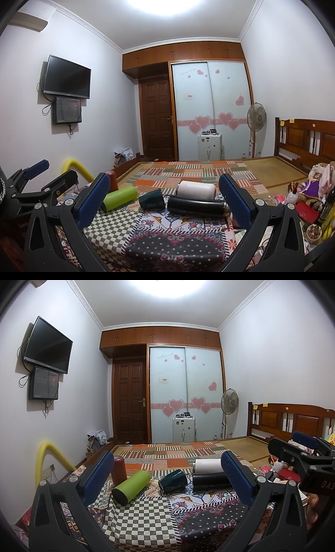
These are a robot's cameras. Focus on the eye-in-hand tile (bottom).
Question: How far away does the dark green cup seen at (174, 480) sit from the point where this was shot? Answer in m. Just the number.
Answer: 0.390

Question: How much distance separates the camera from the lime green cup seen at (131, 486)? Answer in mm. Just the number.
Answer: 355

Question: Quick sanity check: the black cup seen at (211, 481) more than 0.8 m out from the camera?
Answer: no

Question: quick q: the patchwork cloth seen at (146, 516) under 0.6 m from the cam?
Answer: yes

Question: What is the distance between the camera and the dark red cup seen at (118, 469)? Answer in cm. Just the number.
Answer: 39.9

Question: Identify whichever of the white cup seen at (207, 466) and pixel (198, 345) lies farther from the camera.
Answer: pixel (198, 345)

